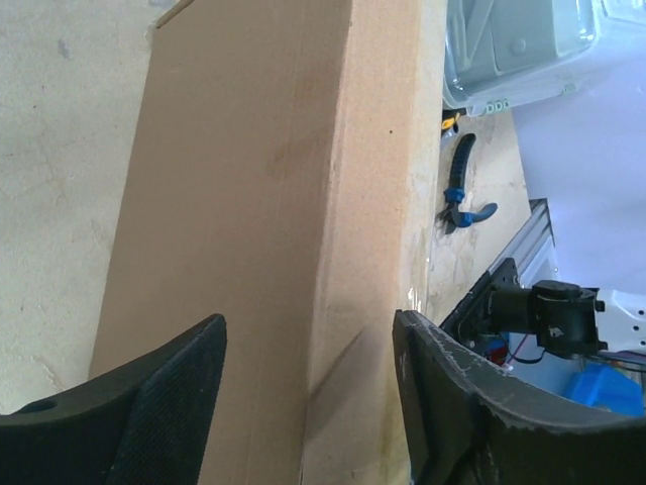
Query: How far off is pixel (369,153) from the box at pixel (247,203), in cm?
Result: The distance is about 5.5 centimetres.
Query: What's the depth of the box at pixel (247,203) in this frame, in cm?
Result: About 17.9 centimetres from the camera.
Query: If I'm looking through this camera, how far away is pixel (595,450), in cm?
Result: 4.5 centimetres, roughly.
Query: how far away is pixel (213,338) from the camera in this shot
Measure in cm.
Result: The camera is 12.9 centimetres from pixel (213,338).
